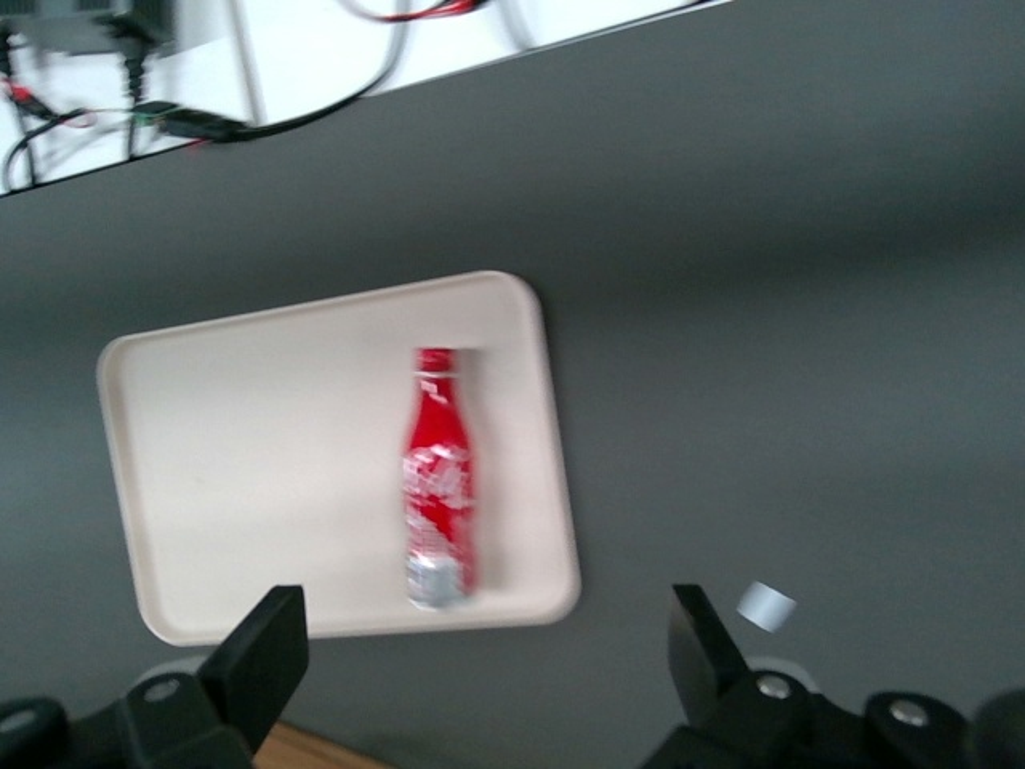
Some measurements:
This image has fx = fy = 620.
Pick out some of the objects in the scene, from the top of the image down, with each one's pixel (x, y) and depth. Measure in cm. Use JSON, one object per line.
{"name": "white tray", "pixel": [255, 452], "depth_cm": 51.4}
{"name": "red bottle", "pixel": [438, 463], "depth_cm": 46.0}

